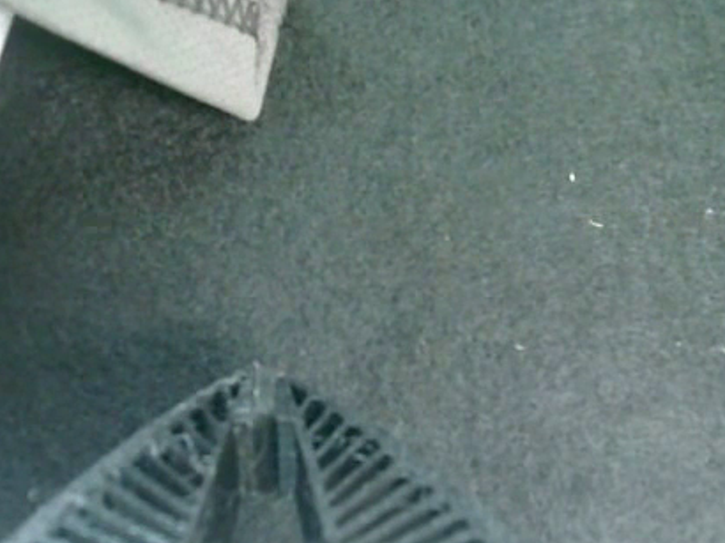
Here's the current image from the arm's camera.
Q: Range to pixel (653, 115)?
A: About 0.147 meters.
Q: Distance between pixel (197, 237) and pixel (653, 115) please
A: I get 0.085 meters.
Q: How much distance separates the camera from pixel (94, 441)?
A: Approximately 0.132 meters.
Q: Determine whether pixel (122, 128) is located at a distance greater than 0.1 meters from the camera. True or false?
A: true
